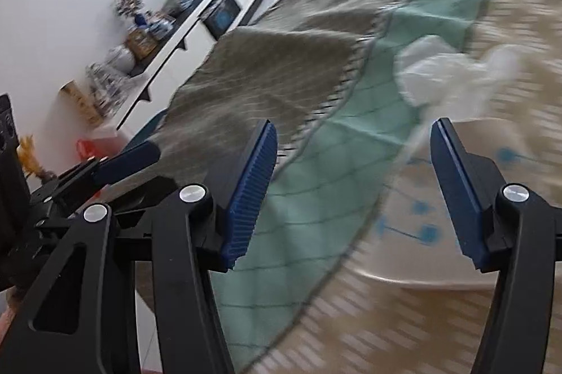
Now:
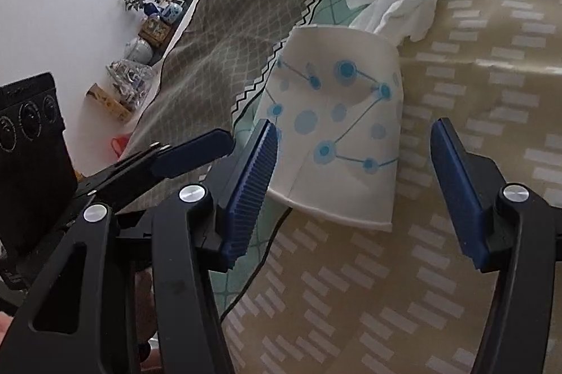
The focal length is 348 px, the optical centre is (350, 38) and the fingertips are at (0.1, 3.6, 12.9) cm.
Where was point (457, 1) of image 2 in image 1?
[497, 112]
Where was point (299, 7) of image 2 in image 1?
[334, 80]
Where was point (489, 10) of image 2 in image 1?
[524, 125]
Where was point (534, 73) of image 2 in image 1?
[558, 186]
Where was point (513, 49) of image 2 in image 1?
[542, 163]
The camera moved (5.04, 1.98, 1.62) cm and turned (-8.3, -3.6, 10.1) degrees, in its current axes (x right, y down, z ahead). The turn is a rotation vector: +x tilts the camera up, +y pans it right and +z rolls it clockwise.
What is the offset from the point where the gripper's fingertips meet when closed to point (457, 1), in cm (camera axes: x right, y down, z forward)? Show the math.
Match in image 1: (497, 112)
Lens distortion: too large to triangulate
Estimated depth: about 18.0 cm
Right of the camera: about 5.8 cm
Down from the camera: about -2.0 cm
From the fingertips = (right, down, depth) - fingertips = (5.8, -2.0, 18.0) - (0.1, 3.6, 12.9) = (5.7, -5.6, 5.1) cm
If I closed now, would that point be between the fingertips? no
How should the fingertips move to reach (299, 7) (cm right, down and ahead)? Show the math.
Match in image 1: (334, 80)
Lens distortion: small
Corrected for the turn = (334, 80) rotated by (8.3, 3.6, -10.1) degrees = (359, 30)
Shift in x = 359 - 299 = 60 px
Pixels from centre = 359 - 350 = 9 px
Depth = (focal length * move right - pixels from centre * move ahead) / shift = (348 * 5.04 - 9 * 1.62) / 60 = (1753.92 - 14.58) / 60 = 1739.34 / 60 = 29.0 cm
Right of the camera = (x - centre x) * depth / focal length = (299 - 350) * 29.0 / 348 = -4.2 cm
Down from the camera = (y - centre y) * depth / focal length = (7 - 38) * 29.0 / 348 = -2.6 cm
From the fingertips = (right, down, depth) - fingertips = (-4.2, -2.6, 29.0) - (0.1, 3.6, 12.9) = (-4.3, -6.2, 16.1) cm
If I closed now, would that point be between the fingertips? no
